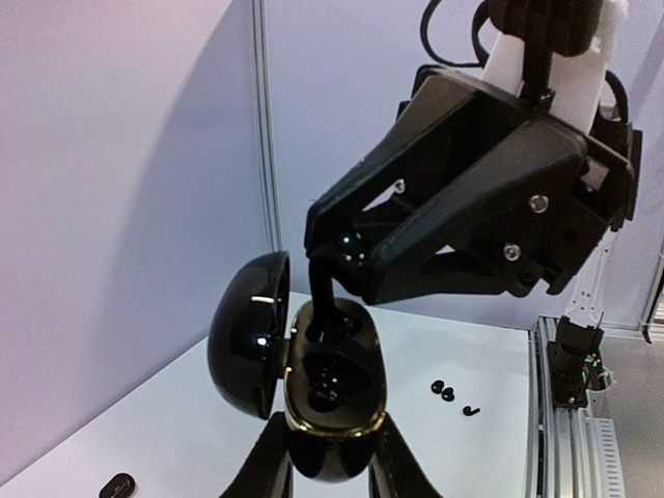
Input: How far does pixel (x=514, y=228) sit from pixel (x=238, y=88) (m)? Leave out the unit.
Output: 0.855
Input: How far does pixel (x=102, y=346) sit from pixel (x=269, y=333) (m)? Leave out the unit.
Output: 0.628
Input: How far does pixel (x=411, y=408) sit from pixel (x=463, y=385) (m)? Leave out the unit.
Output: 0.116
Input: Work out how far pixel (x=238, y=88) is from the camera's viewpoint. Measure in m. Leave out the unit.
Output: 0.812
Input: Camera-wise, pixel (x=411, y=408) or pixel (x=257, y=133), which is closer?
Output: pixel (x=411, y=408)
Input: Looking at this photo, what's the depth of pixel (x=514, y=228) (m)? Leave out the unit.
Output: 0.107
